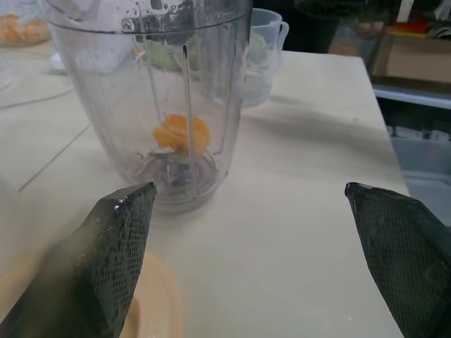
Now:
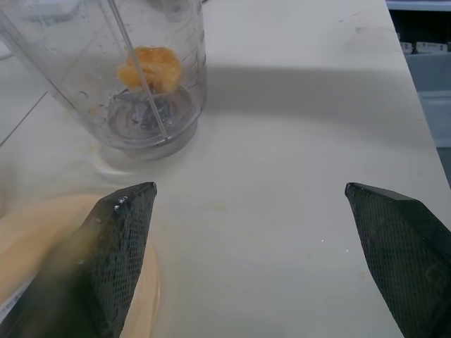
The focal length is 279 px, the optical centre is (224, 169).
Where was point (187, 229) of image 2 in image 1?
[201, 288]
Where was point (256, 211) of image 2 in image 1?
[268, 276]
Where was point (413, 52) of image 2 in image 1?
[393, 135]
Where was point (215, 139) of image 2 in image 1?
[230, 201]
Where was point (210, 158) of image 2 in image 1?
[225, 219]
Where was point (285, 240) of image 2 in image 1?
[296, 307]
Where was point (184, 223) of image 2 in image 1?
[199, 281]
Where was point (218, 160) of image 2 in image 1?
[233, 222]
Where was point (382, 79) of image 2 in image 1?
[377, 163]
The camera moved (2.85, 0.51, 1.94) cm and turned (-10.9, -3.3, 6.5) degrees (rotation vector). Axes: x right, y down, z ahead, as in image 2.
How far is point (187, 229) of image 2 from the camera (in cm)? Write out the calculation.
In image 1: (201, 288)
Lens distortion: small
Without the rotation = (201, 288) rotated by (10.9, 3.3, -6.5) degrees = (228, 230)
Disparity in x = 228 − 187 = 41 px
Pixels from centre = 228 − 224 = 4 px
Depth = (focal length × move right − pixels from centre × move ahead) ÷ disparity = (279 × 2.85 − 4 × 1.94) ÷ 41 = (795.15 − 7.76) ÷ 41 = 787.39 ÷ 41 = 19.2 cm
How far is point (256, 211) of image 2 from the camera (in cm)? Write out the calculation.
In image 1: (268, 276)
Lens distortion: small
Without the rotation = (268, 276) rotated by (10.9, 3.3, -6.5) degrees = (290, 213)
Disparity in x = 290 − 256 = 34 px
Pixels from centre = 290 − 224 = 66 px
Depth = (focal length × move right − pixels from centre × move ahead) ÷ disparity = (279 × 2.85 − 66 × 1.94) ÷ 34 = (795.15 − 128.04) ÷ 34 = 667.11 ÷ 34 = 19.6 cm
